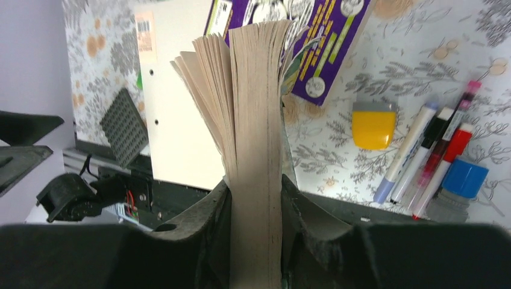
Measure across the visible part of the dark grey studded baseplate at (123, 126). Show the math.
True size ≈ 12.6 cm
Endpoints: (112, 103), (136, 155)
Size in the image = √((136 − 112)² + (155 − 103)²) = 57 px
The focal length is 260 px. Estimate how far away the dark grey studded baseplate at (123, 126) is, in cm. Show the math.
Depth = focal length × true size / size in the image = 260 × 12.6 / 57 = 57.5 cm
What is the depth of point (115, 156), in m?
0.592
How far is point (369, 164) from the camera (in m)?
0.307
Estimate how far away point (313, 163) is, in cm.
34.5
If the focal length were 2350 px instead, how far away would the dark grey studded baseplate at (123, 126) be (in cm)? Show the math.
Depth = focal length × true size / size in the image = 2350 × 12.6 / 57 = 519.5 cm
